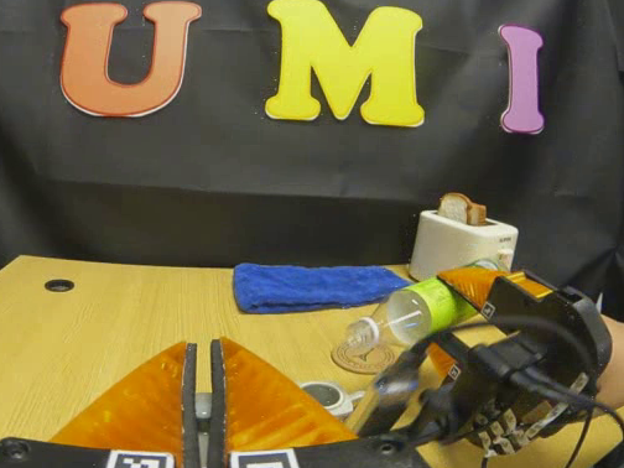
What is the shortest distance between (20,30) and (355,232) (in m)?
0.89

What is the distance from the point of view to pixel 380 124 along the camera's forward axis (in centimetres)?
78.4

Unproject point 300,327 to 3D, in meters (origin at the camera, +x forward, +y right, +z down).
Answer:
(0.584, -0.012, 0.159)

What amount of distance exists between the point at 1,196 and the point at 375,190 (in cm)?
79.5

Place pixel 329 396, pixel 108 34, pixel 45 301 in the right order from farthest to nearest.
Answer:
1. pixel 108 34
2. pixel 45 301
3. pixel 329 396

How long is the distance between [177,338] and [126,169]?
409mm

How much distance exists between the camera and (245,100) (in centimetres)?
72.5

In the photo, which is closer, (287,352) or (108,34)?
(287,352)

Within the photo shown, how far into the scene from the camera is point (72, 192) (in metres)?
0.68

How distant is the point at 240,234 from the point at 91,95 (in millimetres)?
445

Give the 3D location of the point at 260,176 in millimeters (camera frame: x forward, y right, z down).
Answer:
(755, -98, -126)

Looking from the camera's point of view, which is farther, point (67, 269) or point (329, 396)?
point (67, 269)

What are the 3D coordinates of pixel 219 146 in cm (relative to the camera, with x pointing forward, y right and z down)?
(72.8, -17.5, -19.1)

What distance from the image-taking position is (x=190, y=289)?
662 millimetres

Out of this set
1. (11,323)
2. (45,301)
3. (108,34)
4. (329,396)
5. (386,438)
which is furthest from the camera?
(108,34)

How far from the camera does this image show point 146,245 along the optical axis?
2.432 feet

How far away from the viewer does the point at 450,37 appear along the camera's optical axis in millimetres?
773

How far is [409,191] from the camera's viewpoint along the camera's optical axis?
82.4 centimetres

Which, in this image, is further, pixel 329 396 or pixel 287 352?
pixel 287 352

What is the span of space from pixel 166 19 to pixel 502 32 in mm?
793

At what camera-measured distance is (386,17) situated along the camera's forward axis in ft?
2.43

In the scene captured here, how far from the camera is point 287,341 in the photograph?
21.27 inches

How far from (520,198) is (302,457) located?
0.98 meters
